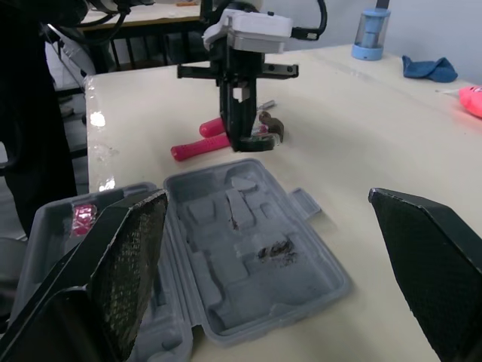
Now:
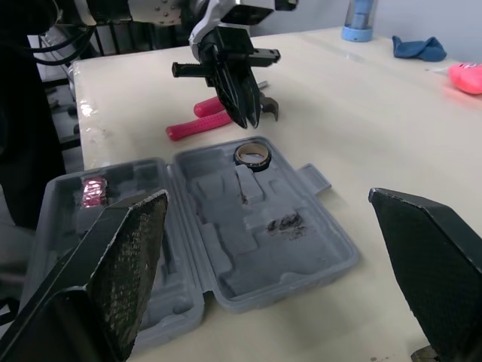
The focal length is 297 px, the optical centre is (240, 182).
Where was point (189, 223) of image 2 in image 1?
[179, 249]
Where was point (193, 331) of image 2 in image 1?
out of view
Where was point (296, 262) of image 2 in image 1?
[284, 293]
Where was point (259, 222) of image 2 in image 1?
[249, 249]
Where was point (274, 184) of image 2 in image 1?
[265, 208]
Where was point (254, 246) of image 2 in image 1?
[243, 274]
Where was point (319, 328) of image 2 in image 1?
out of view
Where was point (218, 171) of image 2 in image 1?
[213, 194]
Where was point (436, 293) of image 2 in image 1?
on the gripper
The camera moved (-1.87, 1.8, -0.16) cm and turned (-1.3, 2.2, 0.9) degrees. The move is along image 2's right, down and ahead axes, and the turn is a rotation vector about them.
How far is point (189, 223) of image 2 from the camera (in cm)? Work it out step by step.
In image 1: (179, 249)
Lens distortion: small
With the camera's turn undone = (179, 249) rotated by (1.3, -2.2, -0.9) degrees = (168, 244)
Parallax in x = 168 − 189 = -21 px
Pixels from centre = 168 − 240 = -72 px
Depth = (focal length × move right − pixels from centre × move ahead) ÷ parallax = (297 × (-1.87) − (-72) × (-0.16)) ÷ (-21) = (-555.39 − 11.52) ÷ (-21) = -566.91 ÷ (-21) = 27.0 cm
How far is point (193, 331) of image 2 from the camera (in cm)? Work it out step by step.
In image 1: out of view, so can't triangulate
Depth by eye ≈ 20.6 cm
